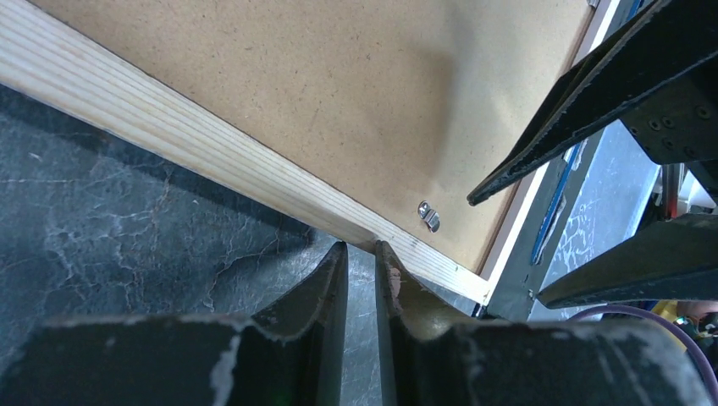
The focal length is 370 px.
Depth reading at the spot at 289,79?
Estimated at 116 millimeters.
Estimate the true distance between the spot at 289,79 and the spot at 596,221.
Approximately 474 millimeters.
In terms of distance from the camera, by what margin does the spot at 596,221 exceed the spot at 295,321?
Around 389 millimeters deeper.
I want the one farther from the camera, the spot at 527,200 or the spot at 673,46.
The spot at 527,200 is farther.
